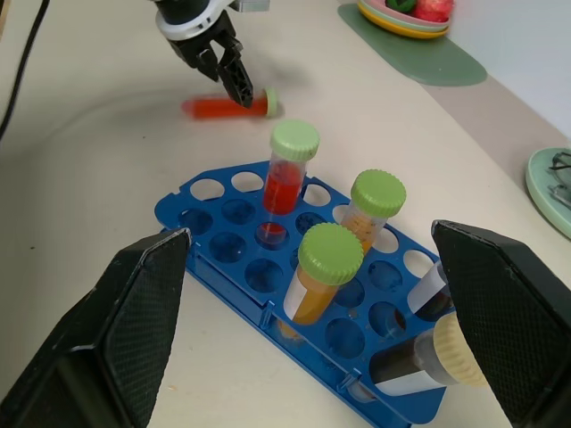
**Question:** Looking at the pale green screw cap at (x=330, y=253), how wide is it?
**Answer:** 3.3 centimeters

